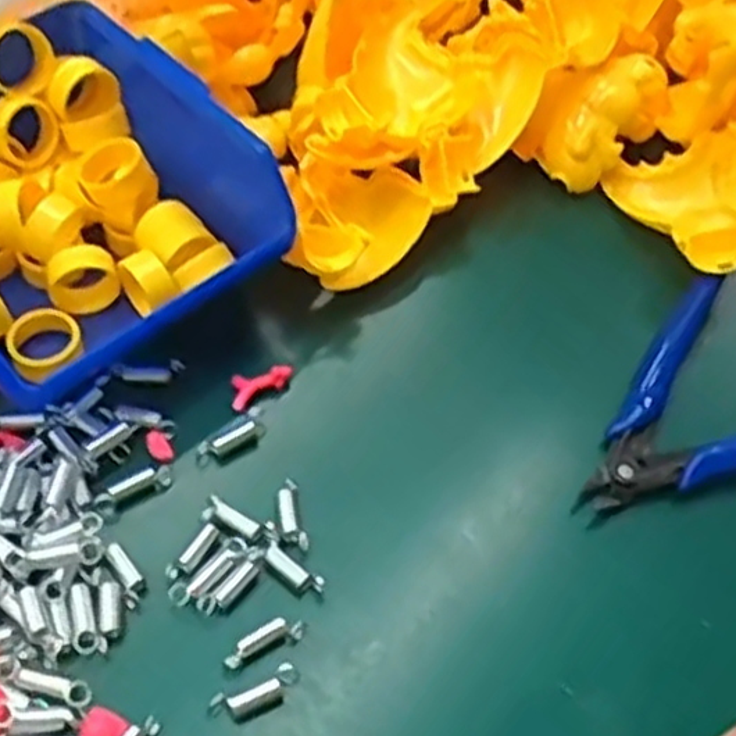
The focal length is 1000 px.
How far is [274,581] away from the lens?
30.9cm

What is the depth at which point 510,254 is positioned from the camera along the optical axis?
0.401 metres

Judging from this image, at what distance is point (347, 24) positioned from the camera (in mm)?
399

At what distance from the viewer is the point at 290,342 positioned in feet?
1.288

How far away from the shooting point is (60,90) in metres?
0.366

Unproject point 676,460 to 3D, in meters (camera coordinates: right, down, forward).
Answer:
(0.102, 0.031, 0.335)

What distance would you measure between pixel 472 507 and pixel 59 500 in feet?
0.443

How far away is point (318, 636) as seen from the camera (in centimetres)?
29.9

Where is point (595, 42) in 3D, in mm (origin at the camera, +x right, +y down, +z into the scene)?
(97, -140, 436)

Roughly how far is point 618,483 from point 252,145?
16.6cm

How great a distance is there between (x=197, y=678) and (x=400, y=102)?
23.6 cm

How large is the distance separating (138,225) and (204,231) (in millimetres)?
25

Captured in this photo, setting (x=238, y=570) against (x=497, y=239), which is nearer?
(x=238, y=570)

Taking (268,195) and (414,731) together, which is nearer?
(414,731)

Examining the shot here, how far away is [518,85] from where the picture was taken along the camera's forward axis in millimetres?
405

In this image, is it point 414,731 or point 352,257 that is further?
point 352,257

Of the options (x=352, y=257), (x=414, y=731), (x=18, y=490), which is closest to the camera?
(x=414, y=731)

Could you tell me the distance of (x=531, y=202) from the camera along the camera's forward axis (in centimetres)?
41.6

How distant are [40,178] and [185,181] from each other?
0.055 metres

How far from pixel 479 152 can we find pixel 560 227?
0.044 meters

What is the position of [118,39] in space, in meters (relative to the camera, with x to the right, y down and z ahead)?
(-0.092, -0.121, 0.364)

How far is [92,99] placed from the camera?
1.256ft

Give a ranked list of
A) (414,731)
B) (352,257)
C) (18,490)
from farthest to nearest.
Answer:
(352,257) > (18,490) > (414,731)
